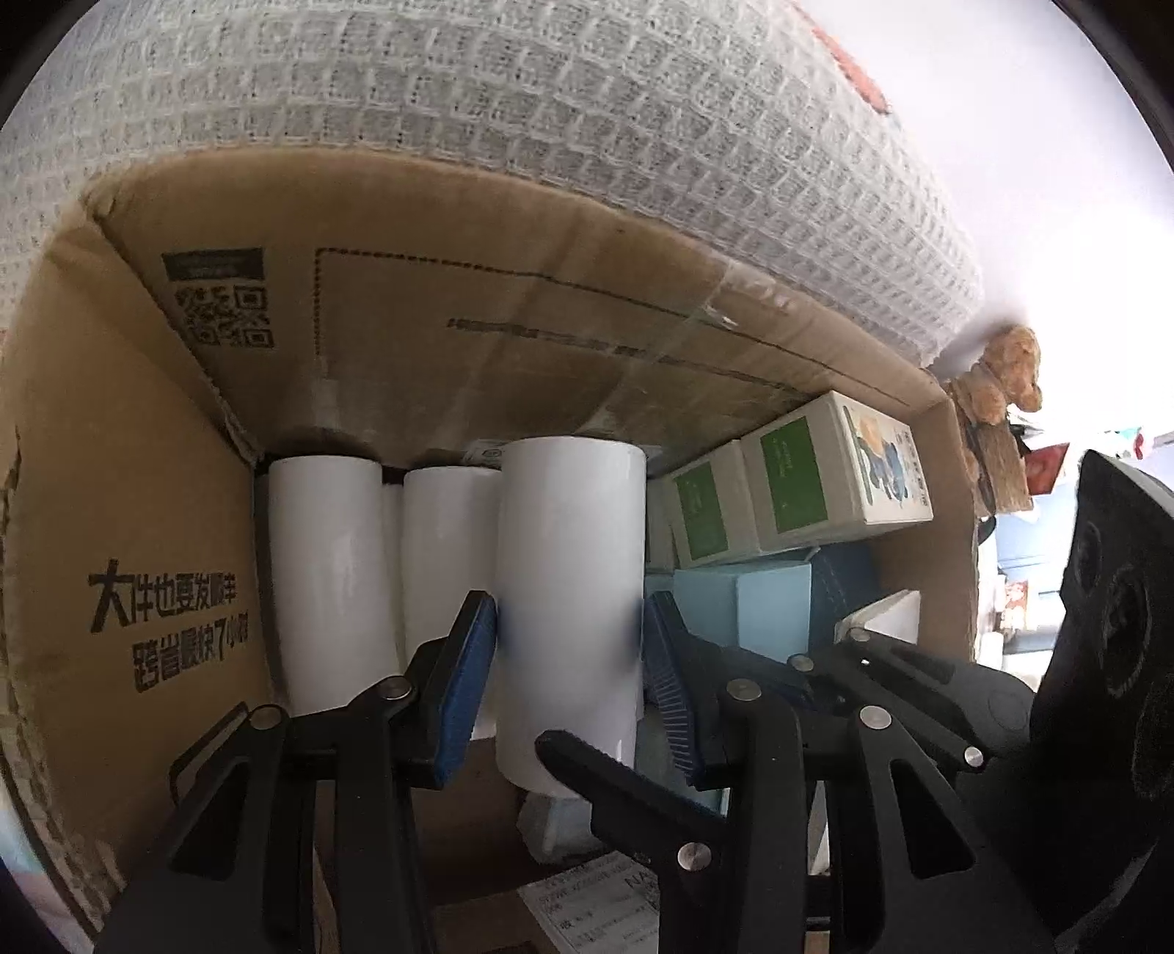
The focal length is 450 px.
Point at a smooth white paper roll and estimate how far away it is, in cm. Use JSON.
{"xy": [572, 494], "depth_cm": 11.1}
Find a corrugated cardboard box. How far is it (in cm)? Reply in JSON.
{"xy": [221, 310], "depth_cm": 6.4}
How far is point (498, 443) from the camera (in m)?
0.154
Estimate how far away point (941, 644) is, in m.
0.163
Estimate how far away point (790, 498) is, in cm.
15.6
